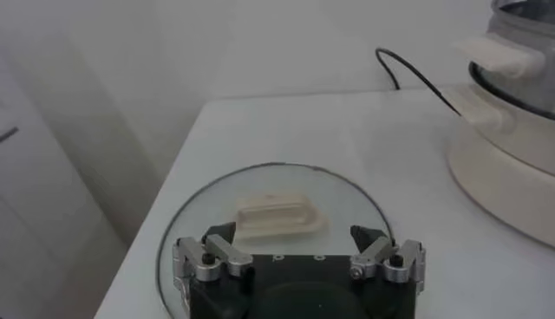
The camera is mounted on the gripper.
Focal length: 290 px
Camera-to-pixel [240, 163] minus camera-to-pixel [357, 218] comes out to 0.111 m.
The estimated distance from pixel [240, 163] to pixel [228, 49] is 0.277 m.
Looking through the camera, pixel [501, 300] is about 0.276 m away.
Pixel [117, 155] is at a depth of 0.755 m.
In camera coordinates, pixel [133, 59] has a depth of 0.611 m.
